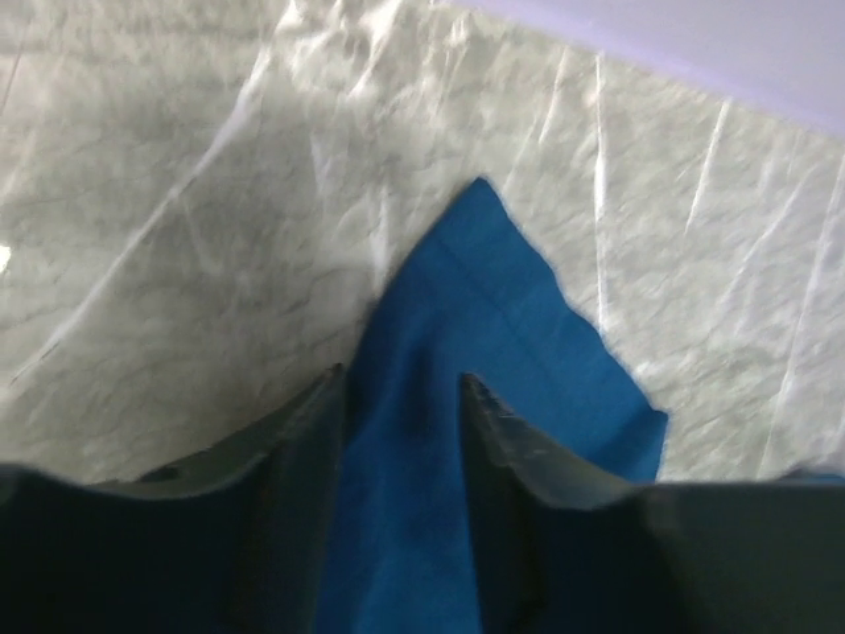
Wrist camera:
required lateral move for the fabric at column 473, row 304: right
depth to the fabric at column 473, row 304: 7 inches
